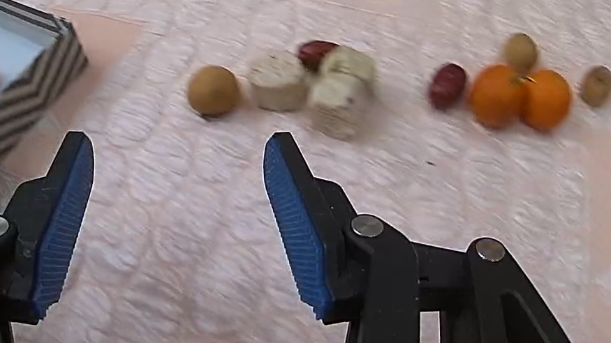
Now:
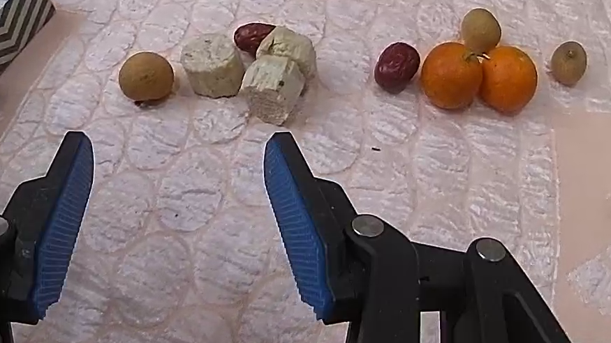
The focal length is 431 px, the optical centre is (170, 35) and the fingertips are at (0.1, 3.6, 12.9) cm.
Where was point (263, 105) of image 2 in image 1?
[326, 120]
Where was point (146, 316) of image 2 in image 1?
[222, 325]
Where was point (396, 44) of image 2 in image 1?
[447, 65]
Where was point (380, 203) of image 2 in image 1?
[435, 213]
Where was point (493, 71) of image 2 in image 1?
[534, 92]
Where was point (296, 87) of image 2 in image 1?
[360, 104]
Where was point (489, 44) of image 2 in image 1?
[527, 66]
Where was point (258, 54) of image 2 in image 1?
[323, 71]
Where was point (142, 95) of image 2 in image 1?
[209, 109]
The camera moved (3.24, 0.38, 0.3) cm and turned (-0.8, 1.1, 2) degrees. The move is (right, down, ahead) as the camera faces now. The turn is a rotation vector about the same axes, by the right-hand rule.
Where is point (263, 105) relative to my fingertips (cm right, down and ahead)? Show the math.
In image 1: (326, 120)
Lens distortion: too large to triangulate
Estimated depth ≈ 20.1 cm
Right of the camera = (x − centre x) × depth / focal length = (263 − 170) × 20.1 / 431 = 4.3 cm
Down from the camera = (y − centre y) × depth / focal length = (105 − 35) × 20.1 / 431 = 3.3 cm
Offset = (right, down, depth) − fingertips = (4.3, 3.3, 20.1) − (0.1, 3.6, 12.9) = (4.2, -0.3, 7.2) cm
Between the fingers? no
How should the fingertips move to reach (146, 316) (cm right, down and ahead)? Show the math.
In image 1: (222, 325)
Lens distortion: too large to triangulate
Estimated depth ≈ 14.8 cm
Right of the camera ≈ -1.0 cm
Down from the camera ≈ 11.4 cm
Offset = (right, down, depth) − fingertips = (-1.0, 11.4, 14.8) − (0.1, 3.6, 12.9) = (-1.1, 7.8, 1.9) cm
Between the fingers? no
